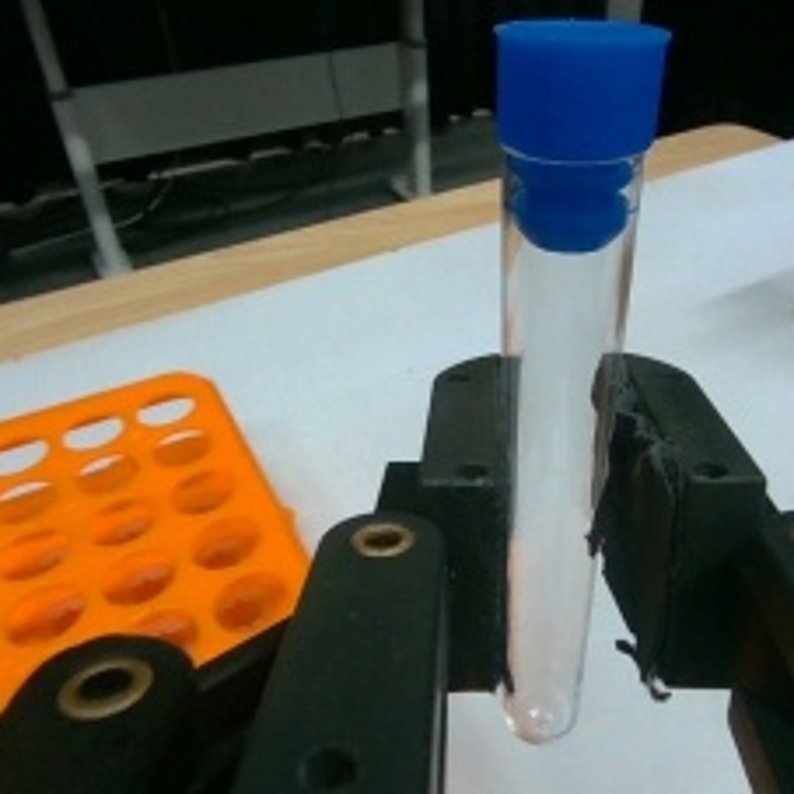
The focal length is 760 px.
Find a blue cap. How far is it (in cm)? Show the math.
Pixel: (575, 64)
Edges: (498, 90), (659, 90)
Span in pixels = 659 − 498 = 161 px
True span ≈ 1.3 cm
Depth = focal length × true span / span in pixels = 760 × 1.3 / 161 = 6.1 cm
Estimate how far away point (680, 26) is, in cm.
136.9
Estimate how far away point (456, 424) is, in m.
0.09
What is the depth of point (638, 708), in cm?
21.9
